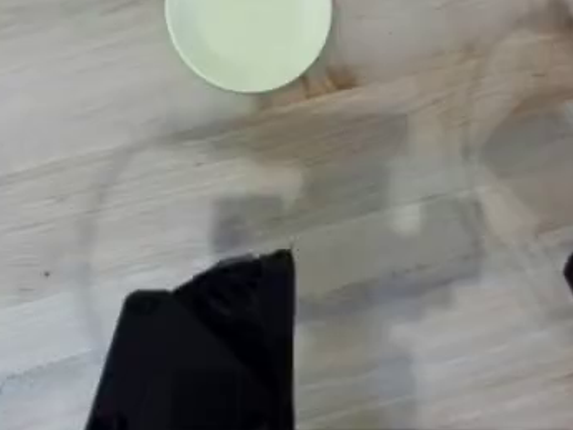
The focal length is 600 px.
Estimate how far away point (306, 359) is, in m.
0.449
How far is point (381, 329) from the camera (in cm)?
45.0
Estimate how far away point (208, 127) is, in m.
0.432
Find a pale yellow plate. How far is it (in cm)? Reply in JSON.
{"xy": [251, 4], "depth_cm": 42.3}
